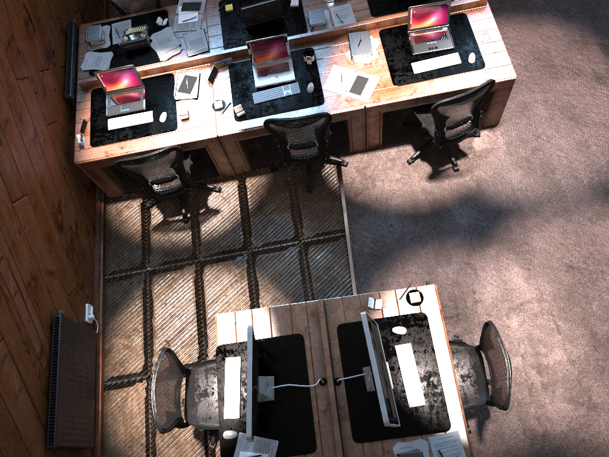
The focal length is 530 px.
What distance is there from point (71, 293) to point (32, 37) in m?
2.34

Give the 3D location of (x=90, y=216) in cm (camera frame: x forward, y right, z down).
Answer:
(530, -215, -12)

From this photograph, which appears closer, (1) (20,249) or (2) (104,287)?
(1) (20,249)

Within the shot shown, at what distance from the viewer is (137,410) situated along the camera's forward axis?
15.3 ft

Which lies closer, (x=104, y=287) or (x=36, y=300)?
(x=36, y=300)

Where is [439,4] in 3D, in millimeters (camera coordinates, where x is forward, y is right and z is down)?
(4787, 1228, -2033)

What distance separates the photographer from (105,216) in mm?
5496

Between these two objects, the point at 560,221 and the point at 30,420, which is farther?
the point at 560,221

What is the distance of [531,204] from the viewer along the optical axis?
16.3ft

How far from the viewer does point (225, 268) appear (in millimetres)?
5116

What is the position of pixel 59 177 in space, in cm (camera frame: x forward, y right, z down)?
(481, -224, -46)

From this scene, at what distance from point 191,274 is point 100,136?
1.56 metres

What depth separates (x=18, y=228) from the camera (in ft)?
13.3

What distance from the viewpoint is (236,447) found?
148 inches

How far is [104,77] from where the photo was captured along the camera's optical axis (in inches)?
196

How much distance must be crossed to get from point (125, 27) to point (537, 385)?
5214mm

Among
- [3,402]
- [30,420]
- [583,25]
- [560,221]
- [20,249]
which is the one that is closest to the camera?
[3,402]

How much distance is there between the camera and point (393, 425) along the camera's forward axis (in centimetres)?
331

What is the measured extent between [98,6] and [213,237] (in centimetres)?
353

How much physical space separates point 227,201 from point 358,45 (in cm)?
199

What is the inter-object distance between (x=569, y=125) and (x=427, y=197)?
1.62 meters

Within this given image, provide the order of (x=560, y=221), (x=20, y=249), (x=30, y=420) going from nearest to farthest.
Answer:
(x=30, y=420)
(x=20, y=249)
(x=560, y=221)

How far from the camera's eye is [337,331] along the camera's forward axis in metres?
3.99
